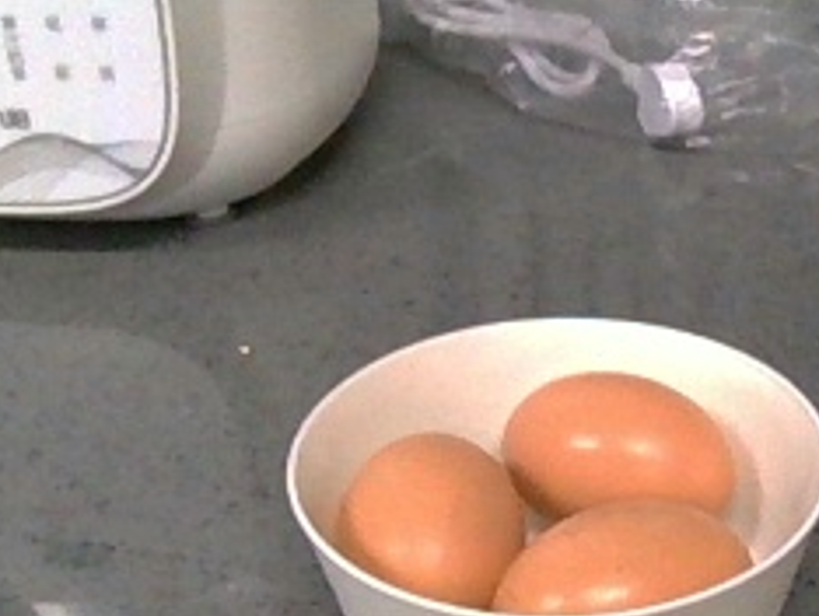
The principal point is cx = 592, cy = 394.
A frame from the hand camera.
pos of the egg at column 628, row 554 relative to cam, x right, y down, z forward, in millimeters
(7, 32, 279)
